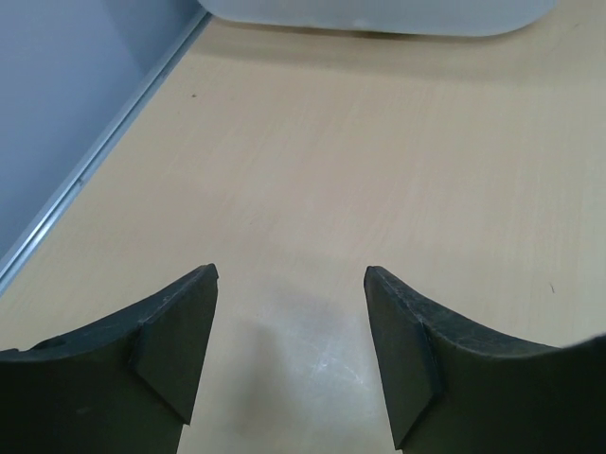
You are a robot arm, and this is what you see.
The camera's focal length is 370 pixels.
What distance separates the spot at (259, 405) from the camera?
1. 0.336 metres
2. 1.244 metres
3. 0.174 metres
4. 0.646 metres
3
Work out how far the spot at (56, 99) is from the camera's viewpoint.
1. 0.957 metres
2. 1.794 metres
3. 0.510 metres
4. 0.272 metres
4
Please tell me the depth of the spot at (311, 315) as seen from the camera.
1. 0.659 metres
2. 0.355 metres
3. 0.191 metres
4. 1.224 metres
3
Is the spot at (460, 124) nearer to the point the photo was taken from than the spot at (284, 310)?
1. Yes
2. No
2
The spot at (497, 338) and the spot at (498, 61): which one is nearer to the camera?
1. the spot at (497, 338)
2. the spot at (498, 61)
1
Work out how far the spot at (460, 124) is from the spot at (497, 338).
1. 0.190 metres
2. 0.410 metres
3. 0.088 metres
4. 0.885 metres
1
